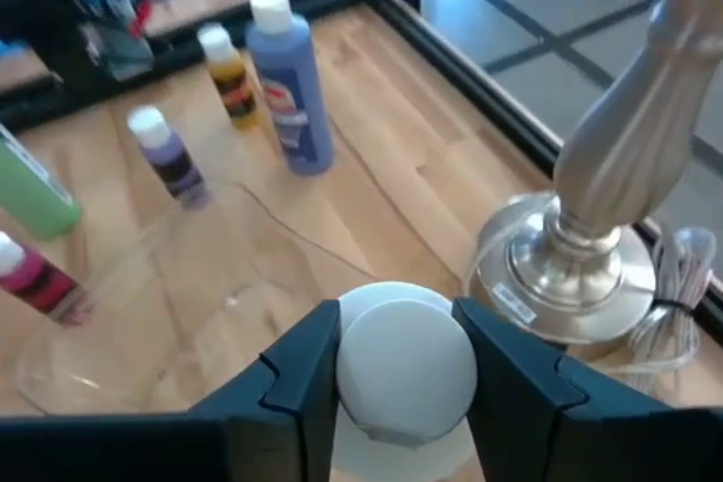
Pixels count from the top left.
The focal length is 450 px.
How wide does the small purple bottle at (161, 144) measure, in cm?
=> roughly 3.1 cm
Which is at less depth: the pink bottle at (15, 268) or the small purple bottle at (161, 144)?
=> the pink bottle
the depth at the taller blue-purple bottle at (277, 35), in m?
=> roughly 0.329 m
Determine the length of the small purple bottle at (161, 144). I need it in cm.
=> roughly 10.2 cm
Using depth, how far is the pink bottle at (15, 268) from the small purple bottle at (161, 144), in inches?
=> roughly 5.4 in
